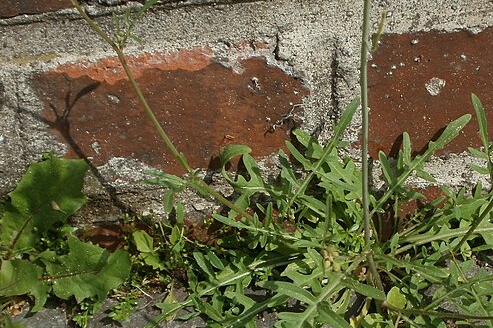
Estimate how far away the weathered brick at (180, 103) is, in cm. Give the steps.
Endpoints: (46, 117), (306, 89)
Actual size ≈ 12.1 cm
Apparent size = √((306 − 46)² + (117 − 89)²) = 262 px
Focal length ≈ 1760 px
Depth = focal length × actual size / apparent size = 1760 × 12.1 / 262 = 81.3 cm
